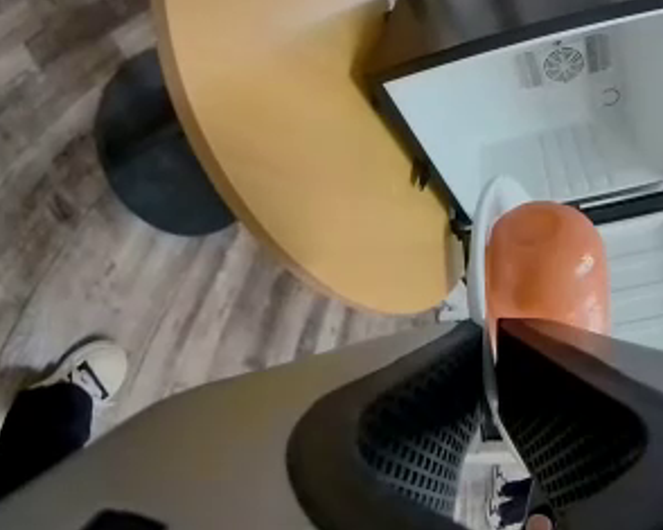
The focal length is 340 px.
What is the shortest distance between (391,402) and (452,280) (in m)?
0.618

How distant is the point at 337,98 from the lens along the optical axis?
1.376 feet

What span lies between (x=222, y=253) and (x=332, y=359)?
1.084 metres

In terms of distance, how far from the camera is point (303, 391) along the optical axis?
8.9 cm

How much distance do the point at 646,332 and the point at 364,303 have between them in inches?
18.53

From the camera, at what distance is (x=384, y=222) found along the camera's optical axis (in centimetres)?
49.5

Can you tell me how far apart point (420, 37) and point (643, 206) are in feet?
1.614

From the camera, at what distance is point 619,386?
58 millimetres

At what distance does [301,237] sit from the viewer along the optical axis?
0.370m

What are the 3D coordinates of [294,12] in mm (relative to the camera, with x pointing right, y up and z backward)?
(-68, 283, -349)

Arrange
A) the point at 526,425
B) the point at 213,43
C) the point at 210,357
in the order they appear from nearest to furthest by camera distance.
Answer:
1. the point at 526,425
2. the point at 213,43
3. the point at 210,357

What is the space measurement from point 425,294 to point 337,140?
29.2 centimetres

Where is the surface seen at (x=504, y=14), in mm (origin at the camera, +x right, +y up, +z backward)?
(190, 305, -303)

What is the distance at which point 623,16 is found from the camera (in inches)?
8.18

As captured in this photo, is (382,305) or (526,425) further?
(382,305)

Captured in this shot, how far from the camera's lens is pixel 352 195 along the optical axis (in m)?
0.440

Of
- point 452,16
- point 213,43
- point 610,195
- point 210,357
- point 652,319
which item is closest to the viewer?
point 213,43

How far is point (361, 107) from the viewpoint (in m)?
0.460

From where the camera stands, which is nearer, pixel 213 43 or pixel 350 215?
pixel 213 43

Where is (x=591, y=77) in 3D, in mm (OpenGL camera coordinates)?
(484, 350, -452)

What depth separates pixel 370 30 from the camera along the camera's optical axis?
484 millimetres

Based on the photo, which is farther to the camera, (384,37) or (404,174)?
(404,174)

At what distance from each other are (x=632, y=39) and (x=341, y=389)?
689mm
